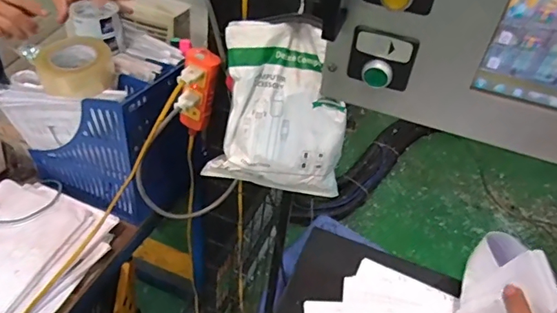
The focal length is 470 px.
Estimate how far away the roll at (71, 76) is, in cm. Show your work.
Endpoints: (33, 65), (114, 65)
Actual span ≈ 14.8 cm
Span in pixels = 114 - 33 = 81 px
Distance = focal length * actual span / span in pixels = 470 * 14.8 / 81 = 85.9 cm
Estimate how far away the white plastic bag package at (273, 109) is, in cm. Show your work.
Endpoints: (279, 22), (281, 190)
Actual span ≈ 26.0 cm
Span in pixels = sqrt((281 - 279)^2 + (190 - 22)^2) = 168 px
Distance = focal length * actual span / span in pixels = 470 * 26.0 / 168 = 72.7 cm
